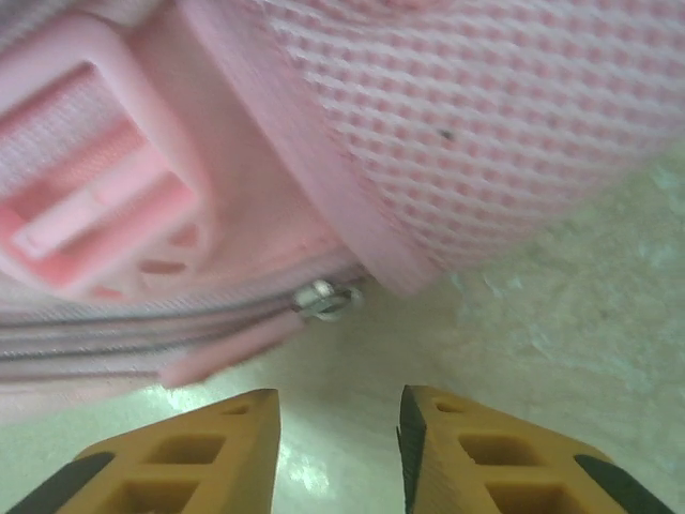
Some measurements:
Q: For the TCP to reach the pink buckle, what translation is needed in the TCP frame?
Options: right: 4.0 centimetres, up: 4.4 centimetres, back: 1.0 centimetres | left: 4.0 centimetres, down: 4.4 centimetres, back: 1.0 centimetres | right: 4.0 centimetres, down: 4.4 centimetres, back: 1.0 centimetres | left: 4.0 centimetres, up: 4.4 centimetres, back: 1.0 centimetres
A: left: 4.0 centimetres, up: 4.4 centimetres, back: 1.0 centimetres
